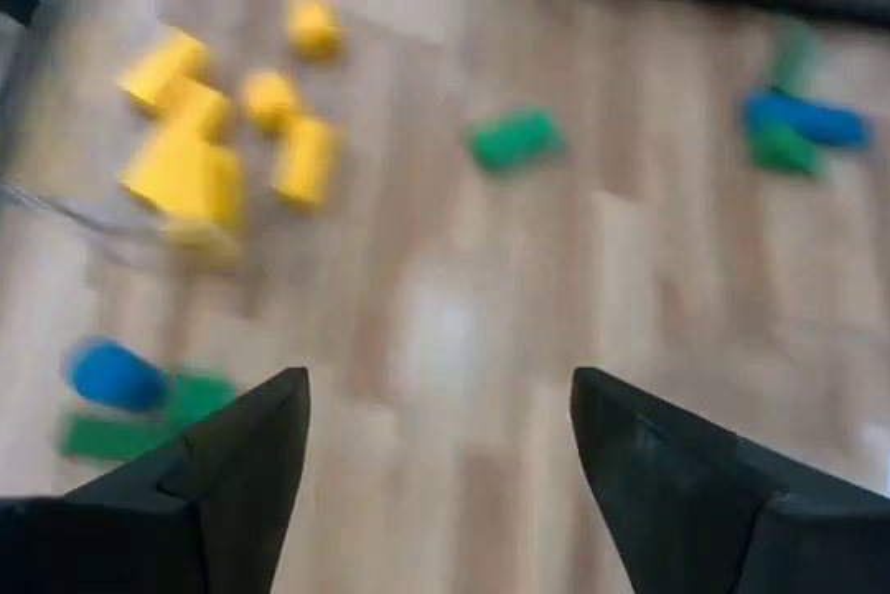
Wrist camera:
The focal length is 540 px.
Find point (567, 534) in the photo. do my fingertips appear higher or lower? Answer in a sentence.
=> In the photo, the fingertips appear higher than point (567, 534).
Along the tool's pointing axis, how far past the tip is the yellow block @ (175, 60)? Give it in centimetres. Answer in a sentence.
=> Only counting the approach direction, the yellow block @ (175, 60) is forward of the fingertip plane by 30.3cm.
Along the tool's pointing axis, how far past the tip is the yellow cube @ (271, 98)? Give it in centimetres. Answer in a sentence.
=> Only counting the approach direction, the yellow cube @ (271, 98) is forward of the fingertip plane by 29.0cm.
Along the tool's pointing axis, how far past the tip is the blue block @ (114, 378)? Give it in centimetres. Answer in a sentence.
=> Only counting the approach direction, the blue block @ (114, 378) is forward of the fingertip plane by 13.6cm.
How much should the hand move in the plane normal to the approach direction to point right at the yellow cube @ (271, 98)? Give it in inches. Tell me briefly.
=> Go 3.8in left and 2.4in up.
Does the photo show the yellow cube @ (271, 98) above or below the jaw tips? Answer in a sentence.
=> In the photo, the yellow cube @ (271, 98) is above the jaw tips.
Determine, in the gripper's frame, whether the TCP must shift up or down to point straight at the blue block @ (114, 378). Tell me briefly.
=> It's down in the gripper's frame.
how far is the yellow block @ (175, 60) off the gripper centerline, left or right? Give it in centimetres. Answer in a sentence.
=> Centering the tool tip on the yellow block @ (175, 60) calls for a sideways translation of 16.5cm left.
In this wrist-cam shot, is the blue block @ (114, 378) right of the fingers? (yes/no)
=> No.
